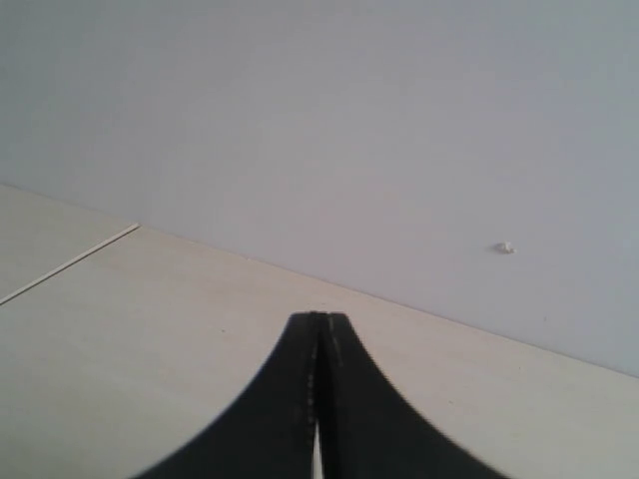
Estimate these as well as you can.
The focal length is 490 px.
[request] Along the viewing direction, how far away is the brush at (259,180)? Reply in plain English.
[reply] There isn't a brush in this view.
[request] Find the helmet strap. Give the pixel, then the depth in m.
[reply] I don't see a helmet strap.
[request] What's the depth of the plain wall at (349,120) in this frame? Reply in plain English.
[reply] It's 0.631 meters away.
